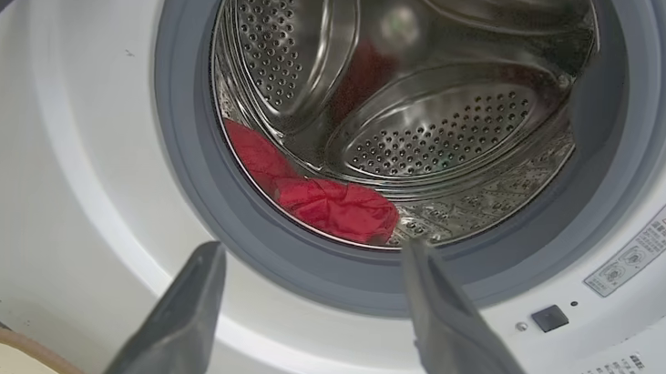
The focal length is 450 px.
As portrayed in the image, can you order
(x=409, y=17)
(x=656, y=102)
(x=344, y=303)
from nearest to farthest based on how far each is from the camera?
(x=656, y=102)
(x=344, y=303)
(x=409, y=17)

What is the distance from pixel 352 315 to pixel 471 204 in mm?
373

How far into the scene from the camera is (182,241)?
39.4cm

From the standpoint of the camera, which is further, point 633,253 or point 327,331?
point 327,331

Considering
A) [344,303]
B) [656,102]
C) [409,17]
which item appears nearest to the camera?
[656,102]

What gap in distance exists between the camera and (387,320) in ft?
1.32

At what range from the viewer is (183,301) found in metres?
0.09

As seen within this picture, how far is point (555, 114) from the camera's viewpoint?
710 mm

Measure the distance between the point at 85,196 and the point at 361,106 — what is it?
46.3 cm

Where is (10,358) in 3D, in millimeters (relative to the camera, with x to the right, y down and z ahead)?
(-282, 149, 368)

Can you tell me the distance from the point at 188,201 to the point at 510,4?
0.51 m

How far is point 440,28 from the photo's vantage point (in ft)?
2.16

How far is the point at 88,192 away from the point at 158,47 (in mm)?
141

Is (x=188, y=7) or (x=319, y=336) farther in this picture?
(x=319, y=336)

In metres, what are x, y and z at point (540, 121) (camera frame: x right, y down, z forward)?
(0.324, -0.101, 0.723)

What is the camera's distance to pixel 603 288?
13.75 inches

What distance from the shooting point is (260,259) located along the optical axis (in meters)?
0.39

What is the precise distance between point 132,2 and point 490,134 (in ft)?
1.93

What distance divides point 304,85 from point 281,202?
0.983ft

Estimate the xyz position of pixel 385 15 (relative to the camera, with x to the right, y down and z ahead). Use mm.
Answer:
(73, -240, 655)

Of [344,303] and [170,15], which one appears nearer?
[170,15]

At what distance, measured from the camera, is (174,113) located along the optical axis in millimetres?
335

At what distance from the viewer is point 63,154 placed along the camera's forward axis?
13.63 inches
